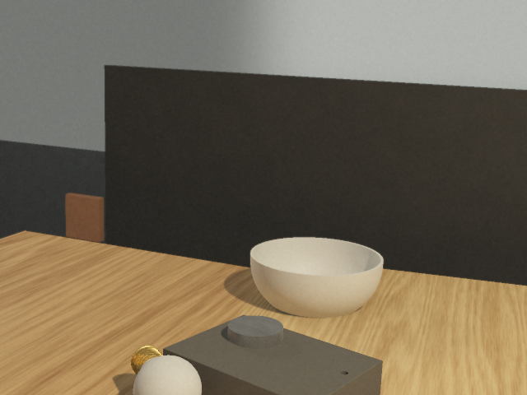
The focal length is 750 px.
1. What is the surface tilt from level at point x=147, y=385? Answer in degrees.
about 61°
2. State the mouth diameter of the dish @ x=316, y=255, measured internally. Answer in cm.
about 13.9cm
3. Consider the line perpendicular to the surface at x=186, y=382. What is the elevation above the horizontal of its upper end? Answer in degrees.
about 34°
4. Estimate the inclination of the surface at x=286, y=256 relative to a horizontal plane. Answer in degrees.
about 77°
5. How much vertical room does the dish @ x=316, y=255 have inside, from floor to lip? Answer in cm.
about 5.0cm
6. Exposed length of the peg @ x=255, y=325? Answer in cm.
about 1.1cm
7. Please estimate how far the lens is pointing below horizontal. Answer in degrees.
about 12°
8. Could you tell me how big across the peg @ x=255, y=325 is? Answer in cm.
about 4.8cm
